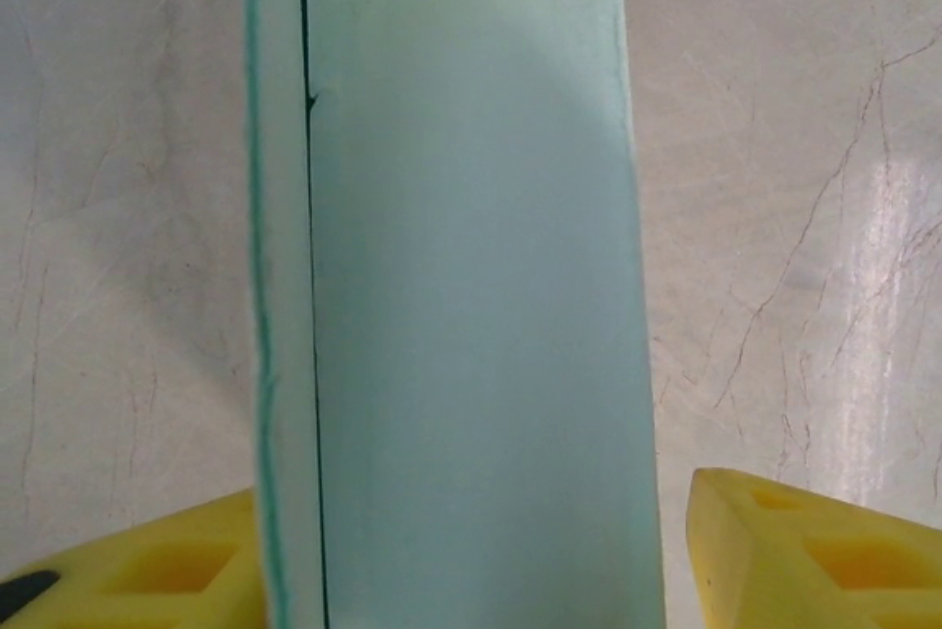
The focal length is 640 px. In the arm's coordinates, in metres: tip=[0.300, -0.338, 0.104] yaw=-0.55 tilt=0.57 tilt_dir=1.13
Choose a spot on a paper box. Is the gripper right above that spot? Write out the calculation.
Paper box: at (474, 196)
Going straight down, the gripper lands at: (518, 506)
Offset right in the image ~ -0.003 m
Offset up in the image ~ 0.040 m
Image right, in the arm's axes = (cos(yaw), sin(yaw)) = (cos(-0.55), sin(-0.55)) = (0.853, -0.523)
Image up, in the arm's axes = (-sin(yaw), cos(yaw)) = (0.523, 0.853)
Move = offset right * image right + offset up * image up = -0.003 * (0.853, -0.523) + 0.040 * (0.523, 0.853) = (0.018, 0.036) m
Goal = tip + move = (0.300, -0.338) + (0.018, 0.036) = (0.318, -0.302) m
Distance to move = sqrt(0.018**2 + 0.036**2) = 0.040 m
Lined up (within 0.02 m)? 0.040 >= 0.02, so no
